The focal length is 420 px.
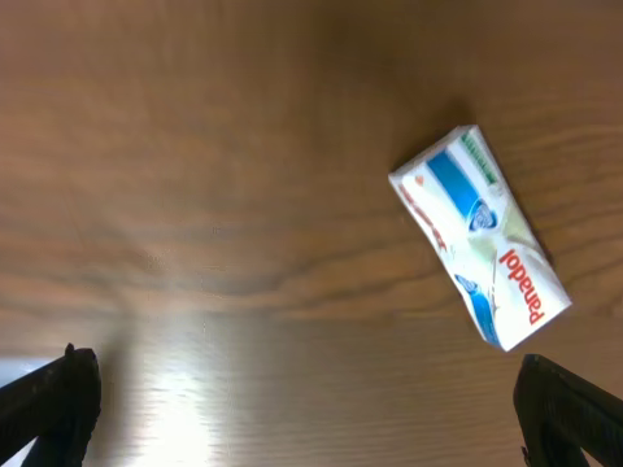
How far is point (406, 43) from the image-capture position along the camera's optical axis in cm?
24.1

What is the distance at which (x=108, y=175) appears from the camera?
0.23 metres

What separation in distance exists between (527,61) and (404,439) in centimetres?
24.6

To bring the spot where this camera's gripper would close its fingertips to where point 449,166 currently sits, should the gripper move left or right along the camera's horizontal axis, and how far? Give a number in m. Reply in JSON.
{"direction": "right", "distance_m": 0.074}

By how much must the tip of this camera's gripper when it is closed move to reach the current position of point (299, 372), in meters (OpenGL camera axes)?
(-0.006, -0.051, -0.163)

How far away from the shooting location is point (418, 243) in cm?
25.6

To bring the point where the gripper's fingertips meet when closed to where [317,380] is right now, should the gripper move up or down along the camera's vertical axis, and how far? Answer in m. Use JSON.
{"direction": "down", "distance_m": 0.056}

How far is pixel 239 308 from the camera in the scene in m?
0.25

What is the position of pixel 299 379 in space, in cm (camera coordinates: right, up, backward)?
(-0.8, -9.0, -25.8)

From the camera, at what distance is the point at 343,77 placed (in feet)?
0.78

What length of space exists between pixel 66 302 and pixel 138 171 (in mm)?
85

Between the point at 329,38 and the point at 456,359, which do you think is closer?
the point at 329,38

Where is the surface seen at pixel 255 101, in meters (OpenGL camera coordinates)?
(-0.032, 0.074, -0.235)

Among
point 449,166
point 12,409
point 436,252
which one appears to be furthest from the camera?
point 436,252

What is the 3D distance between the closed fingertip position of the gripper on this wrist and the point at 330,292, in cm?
15.9

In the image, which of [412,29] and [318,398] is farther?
[318,398]

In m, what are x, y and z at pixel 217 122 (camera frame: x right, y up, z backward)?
(-0.052, 0.062, -0.234)

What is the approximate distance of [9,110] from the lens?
220 mm

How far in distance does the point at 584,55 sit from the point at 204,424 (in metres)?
0.32

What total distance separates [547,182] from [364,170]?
0.383ft

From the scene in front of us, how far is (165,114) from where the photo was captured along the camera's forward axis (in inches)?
9.05

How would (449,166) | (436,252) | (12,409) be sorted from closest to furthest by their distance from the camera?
(12,409) → (449,166) → (436,252)

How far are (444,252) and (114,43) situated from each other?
21.2 cm

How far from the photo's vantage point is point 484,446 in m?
0.28

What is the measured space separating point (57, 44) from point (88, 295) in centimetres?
13.6

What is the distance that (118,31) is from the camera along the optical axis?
222 millimetres

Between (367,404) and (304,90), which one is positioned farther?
(367,404)
